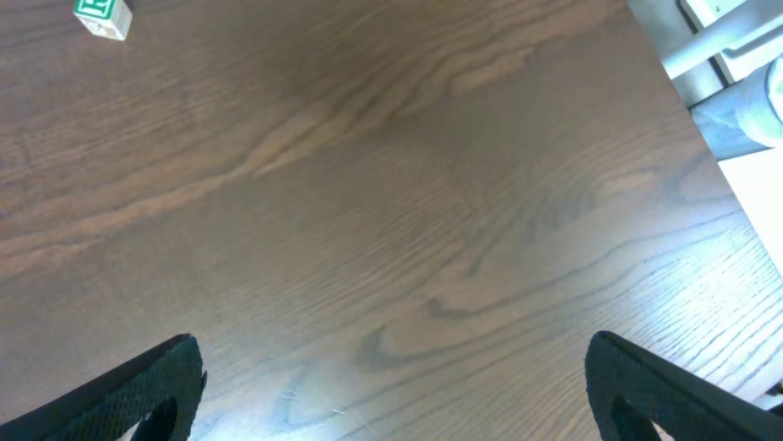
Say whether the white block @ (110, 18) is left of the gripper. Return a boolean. true
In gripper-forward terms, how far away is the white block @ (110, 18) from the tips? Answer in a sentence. The axial distance from the jaws to the white block @ (110, 18) is 31.5 cm.
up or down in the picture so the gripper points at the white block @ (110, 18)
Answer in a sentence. For pointing at the white block @ (110, 18), the required shift in the wrist image is up.
